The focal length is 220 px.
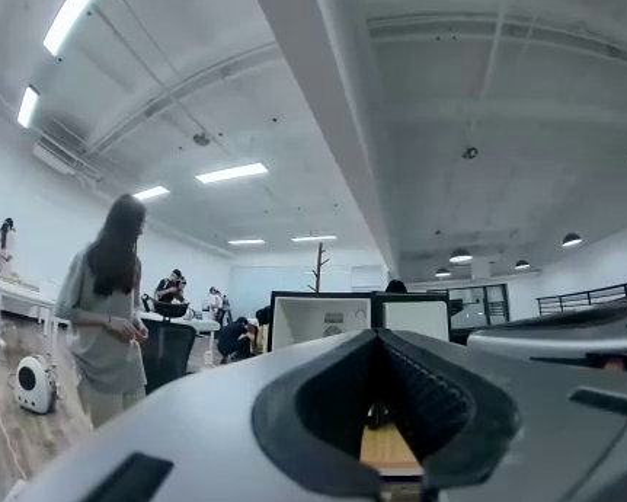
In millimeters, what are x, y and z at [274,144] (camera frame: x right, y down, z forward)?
(-694, -1695, 3383)

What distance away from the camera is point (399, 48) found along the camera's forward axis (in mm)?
1540

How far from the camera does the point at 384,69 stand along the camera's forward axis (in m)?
1.812

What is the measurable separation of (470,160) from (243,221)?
5723mm

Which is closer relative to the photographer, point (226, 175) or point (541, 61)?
point (541, 61)

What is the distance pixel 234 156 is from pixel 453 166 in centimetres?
383.8

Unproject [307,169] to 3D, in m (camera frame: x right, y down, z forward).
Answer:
(-0.147, -1.503, 3.952)

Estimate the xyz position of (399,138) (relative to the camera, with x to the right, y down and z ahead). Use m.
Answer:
(1.185, -1.628, 2.734)

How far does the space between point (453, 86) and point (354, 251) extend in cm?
462.6

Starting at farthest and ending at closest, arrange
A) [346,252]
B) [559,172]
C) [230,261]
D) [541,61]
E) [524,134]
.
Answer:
[230,261] → [346,252] → [559,172] → [524,134] → [541,61]

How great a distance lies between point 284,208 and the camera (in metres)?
5.507

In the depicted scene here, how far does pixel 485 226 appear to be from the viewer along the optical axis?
14.409ft

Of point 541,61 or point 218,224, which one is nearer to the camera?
point 541,61

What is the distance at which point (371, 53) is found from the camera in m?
1.586

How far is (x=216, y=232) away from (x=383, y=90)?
614.9 cm

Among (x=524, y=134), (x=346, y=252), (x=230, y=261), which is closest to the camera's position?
(x=524, y=134)

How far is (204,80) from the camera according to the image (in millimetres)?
2053

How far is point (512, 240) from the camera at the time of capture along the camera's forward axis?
4620 millimetres

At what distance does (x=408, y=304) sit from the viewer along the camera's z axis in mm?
750

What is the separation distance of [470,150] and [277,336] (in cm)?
263.4

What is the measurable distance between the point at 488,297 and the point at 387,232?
191.26 inches

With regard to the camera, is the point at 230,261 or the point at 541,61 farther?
the point at 230,261

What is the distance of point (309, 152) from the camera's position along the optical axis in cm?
347.5
